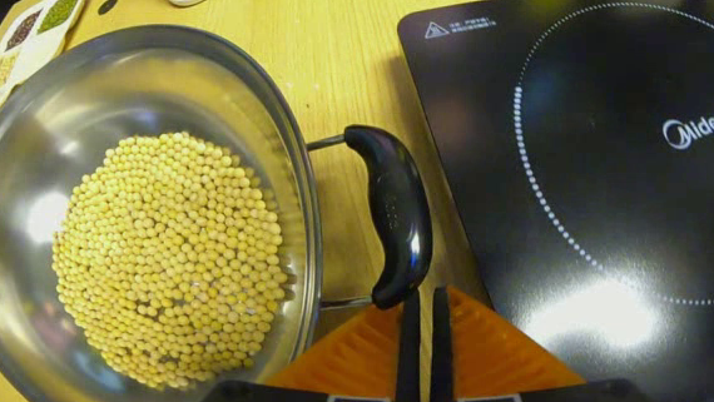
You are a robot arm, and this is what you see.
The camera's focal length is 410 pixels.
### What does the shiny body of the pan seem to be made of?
Shiny metal, likely stainless steel

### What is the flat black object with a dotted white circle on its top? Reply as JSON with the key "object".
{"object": "induction cooktop"}

### How far is the point at 408,357 from where the picture was taken? Answer in a sentence.
I'd estimate 4.2 inches.

### Can you tell if the induction cooktop near 651,178 is more than 3 inches away from the camera?
yes

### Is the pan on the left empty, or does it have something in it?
It has a layer of small round yellow beans or beads in it.

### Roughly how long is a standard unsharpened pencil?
A standard unsharpened pencil is about 19 centimetres long.

